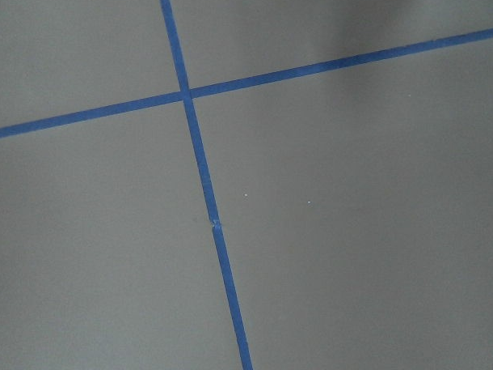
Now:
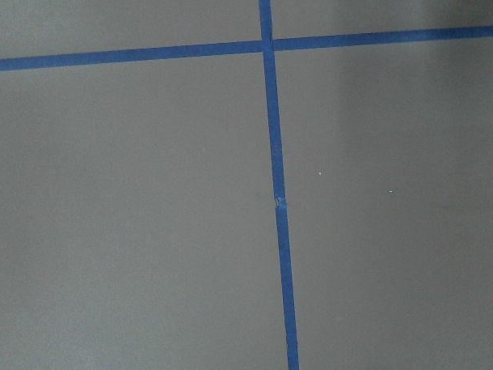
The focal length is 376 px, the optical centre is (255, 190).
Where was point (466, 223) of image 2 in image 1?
[378, 220]
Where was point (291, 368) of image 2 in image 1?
[245, 367]
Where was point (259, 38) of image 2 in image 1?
[178, 89]
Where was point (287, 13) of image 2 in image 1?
[199, 65]
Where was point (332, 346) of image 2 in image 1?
[278, 343]
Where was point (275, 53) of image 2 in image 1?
[194, 100]
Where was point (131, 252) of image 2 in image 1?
[93, 284]
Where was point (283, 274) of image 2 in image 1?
[226, 286]
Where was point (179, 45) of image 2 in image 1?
[111, 104]
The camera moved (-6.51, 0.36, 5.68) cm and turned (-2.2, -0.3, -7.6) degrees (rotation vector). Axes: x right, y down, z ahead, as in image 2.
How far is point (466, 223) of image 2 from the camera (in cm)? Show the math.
Same point in image 1: (378, 220)
Lens distortion: small
With the camera's turn undone = (378, 220) rotated by (2.2, 0.3, 7.6) degrees = (376, 222)
Parallax in x = 376 - 466 = -90 px
Pixels from centre = 376 - 255 = 121 px
Depth = (focal length * move right - pixels from centre * move ahead) / parallax = (376 * (-6.51) - 121 * 5.68) / (-90) = (-2447.76 - 687.28) / (-90) = -3135.04 / (-90) = 34.8 cm
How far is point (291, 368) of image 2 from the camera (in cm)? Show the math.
Same point in image 1: (245, 367)
Lens distortion: small
With the camera's turn undone = (245, 367) rotated by (2.2, 0.3, 7.6) degrees = (225, 347)
Parallax in x = 225 - 291 = -66 px
Pixels from centre = 225 - 255 = -30 px
Depth = (focal length * move right - pixels from centre * move ahead) / parallax = (376 * (-6.51) - (-30) * 5.68) / (-66) = (-2447.76 - (-170.4)) / (-66) = -2277.36 / (-66) = 34.5 cm
